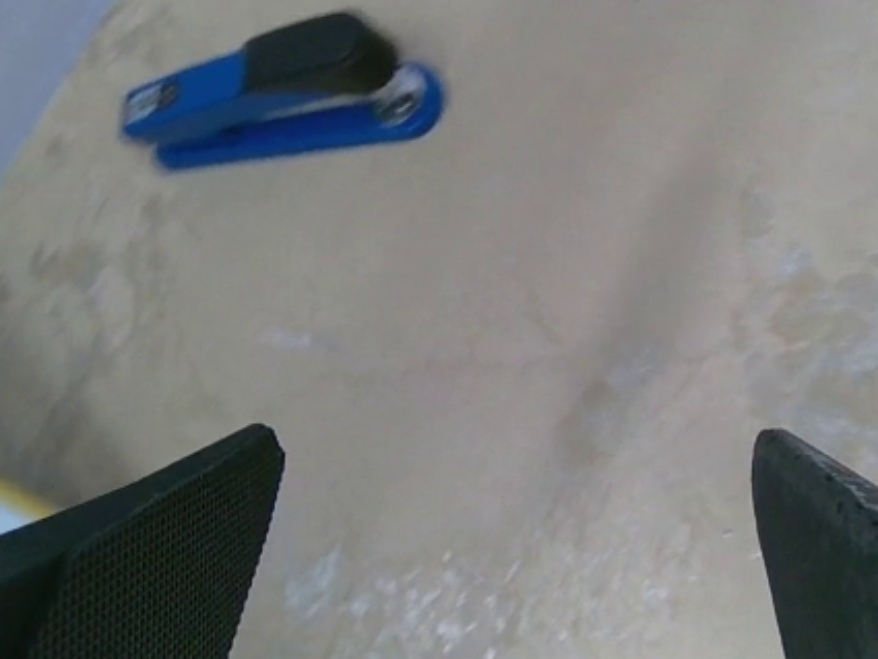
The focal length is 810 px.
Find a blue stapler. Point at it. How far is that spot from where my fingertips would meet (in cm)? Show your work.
Where the fingertips would meet: pixel (515, 448), depth ≈ 14.8 cm
Blue stapler: pixel (323, 83), depth ≈ 32.7 cm
Ahead = object depth − fingertip depth = 32.7 − 14.8 = 17.9 cm
Right of the fingertips ≈ -8.8 cm
Down from the fingertips ≈ -11.8 cm
Straight-line distance = √(ahead² + right² + down²) = √(17.9² + (-8.8)² + (-11.8)²) = 23.2 cm
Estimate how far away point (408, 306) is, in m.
0.350
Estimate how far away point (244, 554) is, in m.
0.129
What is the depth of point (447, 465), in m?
0.329
